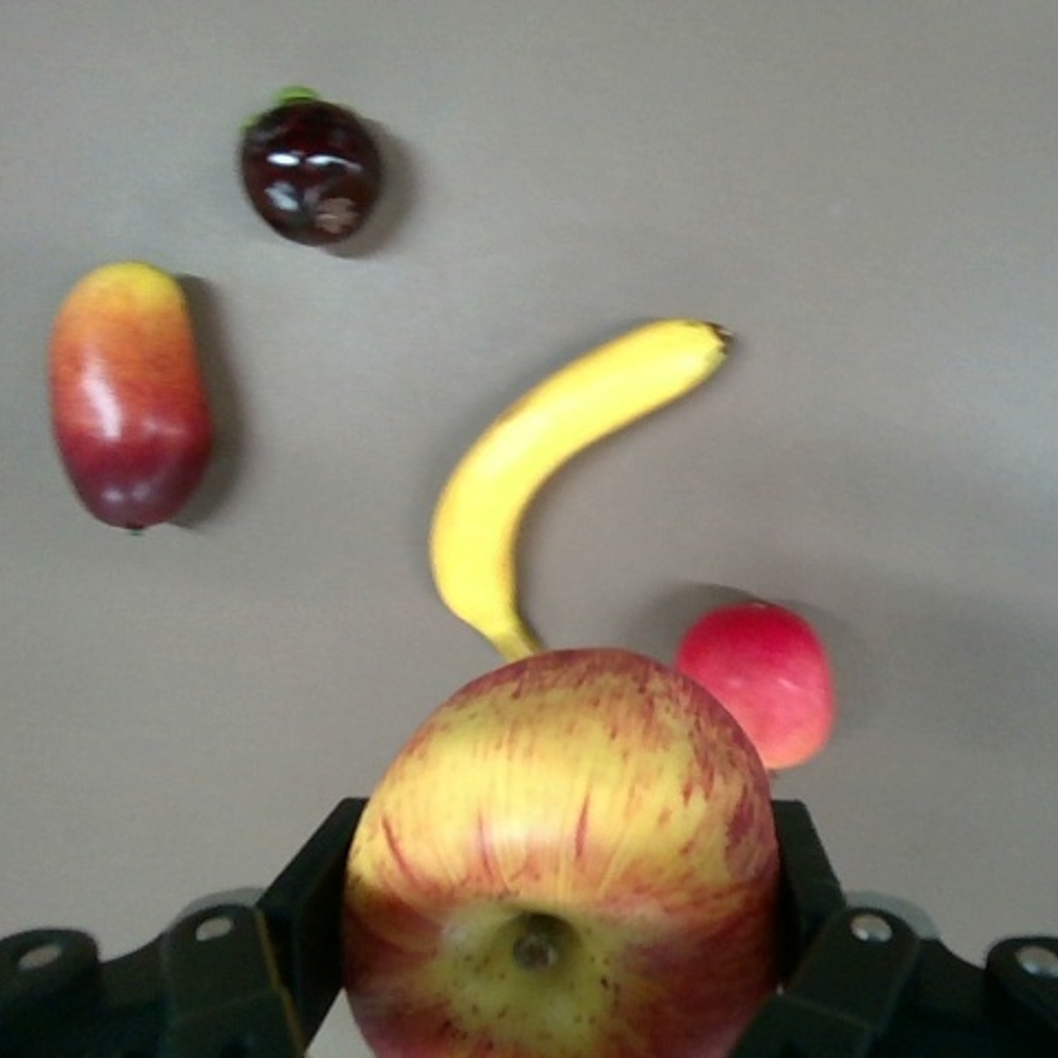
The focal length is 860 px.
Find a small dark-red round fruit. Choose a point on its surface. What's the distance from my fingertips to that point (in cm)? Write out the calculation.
Where the fingertips would meet: pixel (570, 861), depth ≈ 16.4 cm
Small dark-red round fruit: pixel (311, 173), depth ≈ 35.8 cm
Ahead = object depth − fingertip depth = 35.8 − 16.4 = 19.4 cm
Right of the fingertips ≈ -12.1 cm
Down from the fingertips ≈ -21.6 cm
Distance = √(ahead² + right² + down²) = √(19.4² + (-12.1)² + (-21.6)²) = 31.5 cm
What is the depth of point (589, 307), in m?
0.411
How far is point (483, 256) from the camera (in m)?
0.408
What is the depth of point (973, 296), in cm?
40.1
